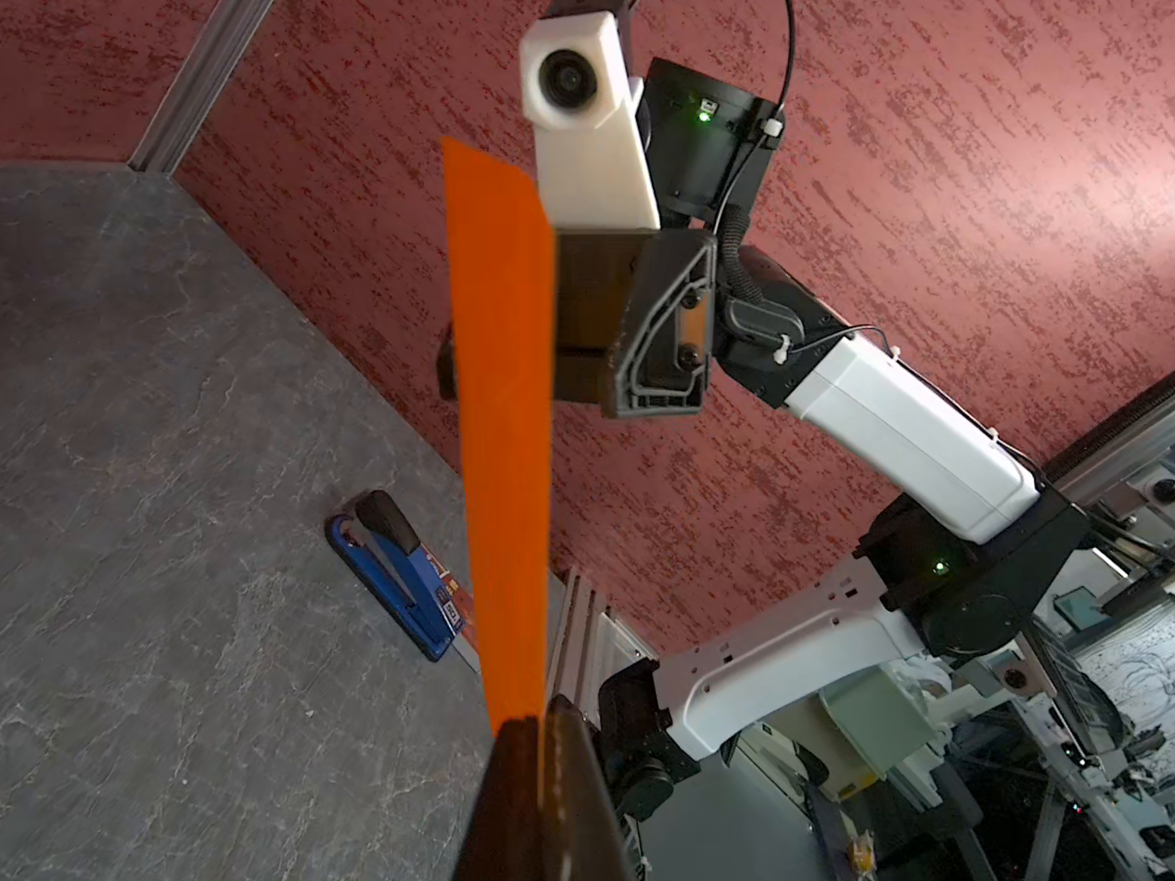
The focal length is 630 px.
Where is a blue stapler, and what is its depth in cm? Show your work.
Location: (371, 537)
Endpoints: (350, 508), (453, 640)
Apparent size = √((453 - 350)² + (640 - 508)²) = 167 px
Actual size ≈ 14.7 cm
Depth = focal length · actual size / apparent size = 630 · 14.7 / 167 = 55.5 cm
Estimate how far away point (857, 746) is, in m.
0.881
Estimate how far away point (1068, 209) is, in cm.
64.8
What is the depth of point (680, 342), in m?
0.253
